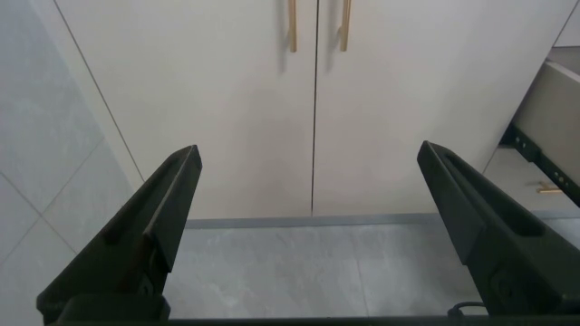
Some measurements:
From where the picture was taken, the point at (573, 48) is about 19.9 inches away.
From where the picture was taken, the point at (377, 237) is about 35.8 inches away.
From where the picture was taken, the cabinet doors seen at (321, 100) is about 22.3 inches away.
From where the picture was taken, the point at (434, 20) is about 18.3 inches away.
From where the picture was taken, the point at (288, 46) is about 19.5 inches away.
